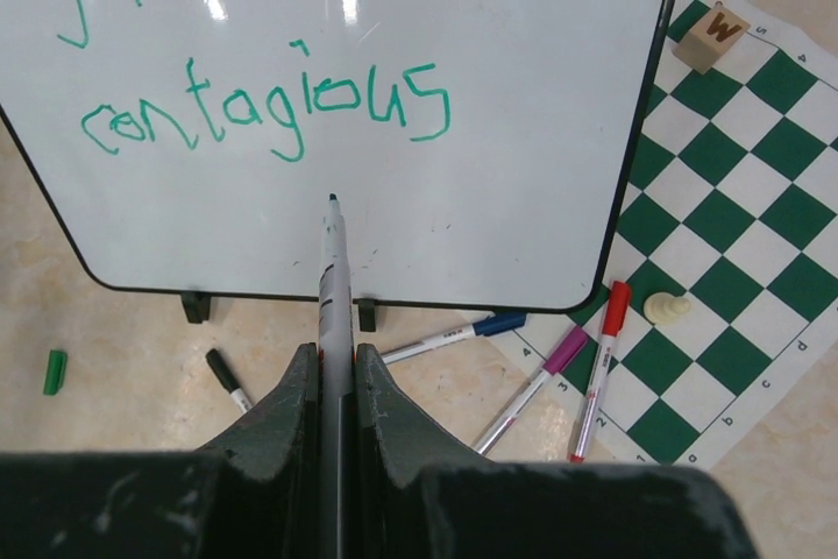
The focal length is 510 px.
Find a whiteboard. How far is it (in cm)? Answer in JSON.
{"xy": [197, 111], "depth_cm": 32.3}
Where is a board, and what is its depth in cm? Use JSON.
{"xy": [731, 241], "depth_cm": 37.6}
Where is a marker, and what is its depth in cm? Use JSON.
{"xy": [618, 303], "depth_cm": 37.8}
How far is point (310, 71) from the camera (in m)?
0.293
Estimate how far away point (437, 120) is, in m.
0.296
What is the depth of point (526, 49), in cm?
26.2
